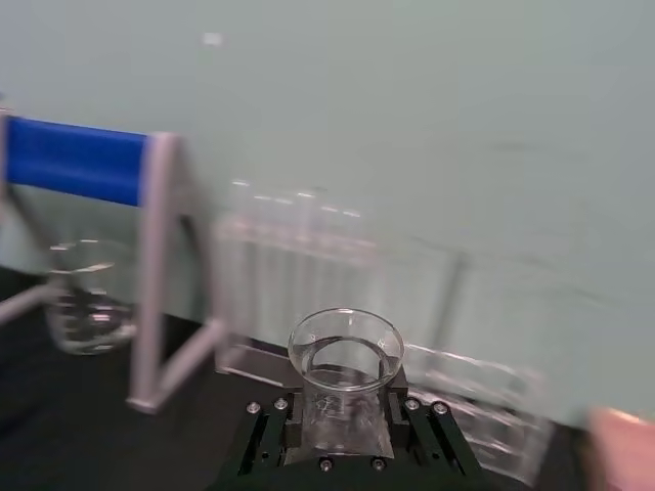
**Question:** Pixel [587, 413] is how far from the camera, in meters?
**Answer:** 0.420m

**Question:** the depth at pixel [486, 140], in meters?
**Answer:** 0.358m

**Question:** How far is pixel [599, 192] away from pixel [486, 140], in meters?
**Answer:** 0.105m

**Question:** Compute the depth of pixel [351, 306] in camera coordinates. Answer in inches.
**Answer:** 18.3in

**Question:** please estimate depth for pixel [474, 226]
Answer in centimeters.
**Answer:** 38.9cm

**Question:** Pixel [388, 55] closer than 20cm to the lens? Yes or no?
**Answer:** no

